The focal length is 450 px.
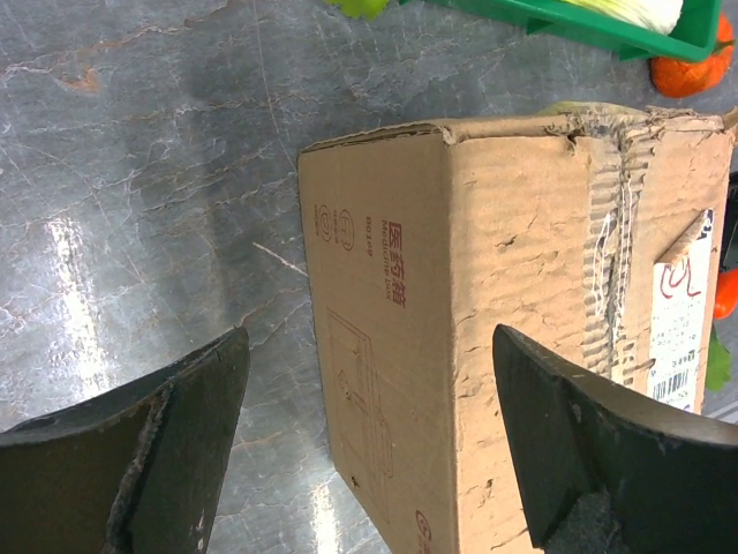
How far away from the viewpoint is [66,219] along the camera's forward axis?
0.865ft

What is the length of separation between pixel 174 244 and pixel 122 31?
0.13m

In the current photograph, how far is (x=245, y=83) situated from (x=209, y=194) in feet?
0.25

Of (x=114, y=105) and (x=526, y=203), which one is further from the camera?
(x=114, y=105)

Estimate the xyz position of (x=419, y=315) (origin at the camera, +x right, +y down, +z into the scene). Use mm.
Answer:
(18, 16, 193)

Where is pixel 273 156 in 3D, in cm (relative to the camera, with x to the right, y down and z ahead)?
(-7.1, -8.4, 31.2)

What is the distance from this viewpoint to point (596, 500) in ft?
0.26

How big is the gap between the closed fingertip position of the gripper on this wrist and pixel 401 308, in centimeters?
6.0

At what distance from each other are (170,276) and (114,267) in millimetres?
32

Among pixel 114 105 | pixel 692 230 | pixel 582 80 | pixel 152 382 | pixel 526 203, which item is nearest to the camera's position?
pixel 152 382

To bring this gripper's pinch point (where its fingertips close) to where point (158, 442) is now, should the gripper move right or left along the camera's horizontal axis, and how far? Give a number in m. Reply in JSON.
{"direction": "left", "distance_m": 0.040}

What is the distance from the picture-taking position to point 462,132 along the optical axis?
0.520ft

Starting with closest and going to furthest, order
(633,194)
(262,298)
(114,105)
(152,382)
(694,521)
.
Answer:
(694,521), (152,382), (633,194), (114,105), (262,298)

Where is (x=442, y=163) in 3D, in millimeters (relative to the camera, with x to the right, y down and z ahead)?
(23, -40, 159)

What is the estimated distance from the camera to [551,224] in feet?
0.60

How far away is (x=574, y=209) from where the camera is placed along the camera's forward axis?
18.7 cm

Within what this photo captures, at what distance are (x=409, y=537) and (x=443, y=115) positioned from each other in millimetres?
302

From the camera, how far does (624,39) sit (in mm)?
368

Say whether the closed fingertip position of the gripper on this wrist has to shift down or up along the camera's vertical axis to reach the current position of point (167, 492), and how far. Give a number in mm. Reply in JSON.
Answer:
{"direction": "down", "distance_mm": 24}

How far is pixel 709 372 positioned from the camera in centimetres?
56.1

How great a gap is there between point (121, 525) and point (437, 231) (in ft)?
0.42

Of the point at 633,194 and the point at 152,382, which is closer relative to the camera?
the point at 152,382

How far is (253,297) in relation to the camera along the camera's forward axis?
324 mm

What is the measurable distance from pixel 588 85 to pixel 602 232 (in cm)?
30.9

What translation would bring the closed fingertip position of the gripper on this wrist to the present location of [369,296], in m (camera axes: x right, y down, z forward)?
(-0.001, -0.010, 0.088)

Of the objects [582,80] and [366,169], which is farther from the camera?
[582,80]

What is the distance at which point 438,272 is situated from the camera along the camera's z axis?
17.4cm
